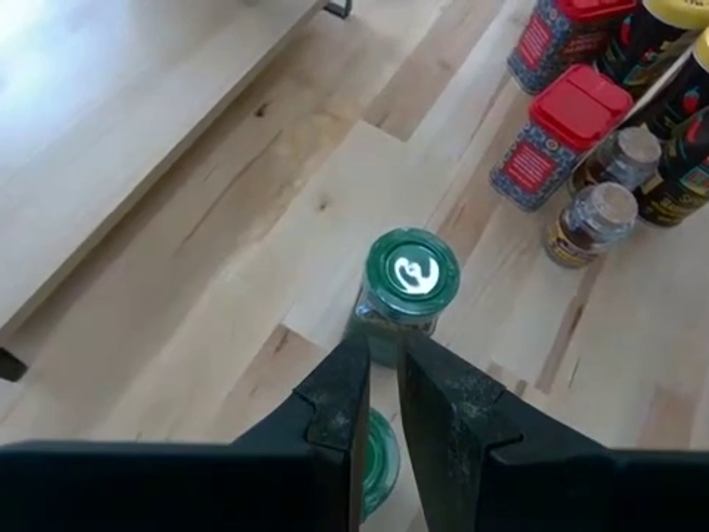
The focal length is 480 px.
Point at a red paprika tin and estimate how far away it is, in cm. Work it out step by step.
Pixel: (581, 108)
Edge pixels: (529, 110), (580, 157)
Span in pixels = sqrt((580 - 529)**2 + (157 - 110)**2) = 69 px
Real span ~ 4.4 cm
Distance = focal length * real span / span in pixels = 480 * 4.4 / 69 = 30.6 cm
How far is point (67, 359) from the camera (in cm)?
29.9
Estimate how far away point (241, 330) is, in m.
0.315
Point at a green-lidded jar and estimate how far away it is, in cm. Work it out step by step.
Pixel: (412, 268)
Edge pixels: (365, 274), (438, 319)
Span in pixels = sqrt((438 - 365)**2 + (319 - 274)**2) = 86 px
Real span ~ 3.9 cm
Distance = focal length * real span / span in pixels = 480 * 3.9 / 86 = 21.8 cm
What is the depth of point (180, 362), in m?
0.304
